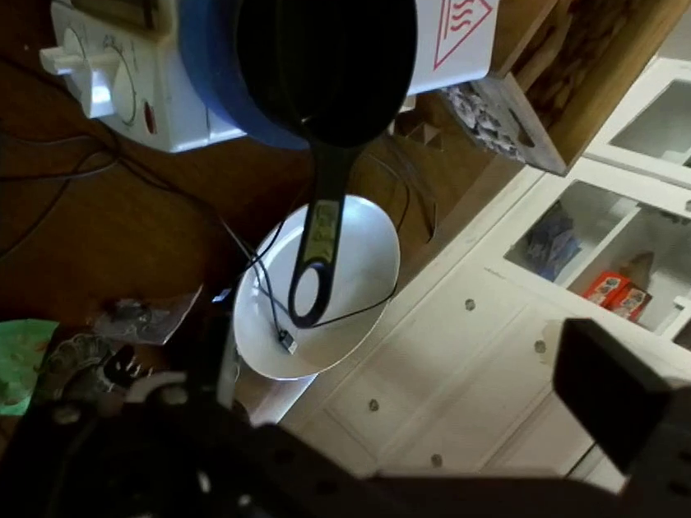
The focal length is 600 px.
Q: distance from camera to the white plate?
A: 0.693m.
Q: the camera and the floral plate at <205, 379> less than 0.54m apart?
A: The camera can't see the floral plate from here.
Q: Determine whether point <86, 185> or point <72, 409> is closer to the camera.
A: Point <72, 409>.
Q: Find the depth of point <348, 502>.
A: 0.079m.
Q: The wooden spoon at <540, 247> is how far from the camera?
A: I can't see the wooden spoon here.
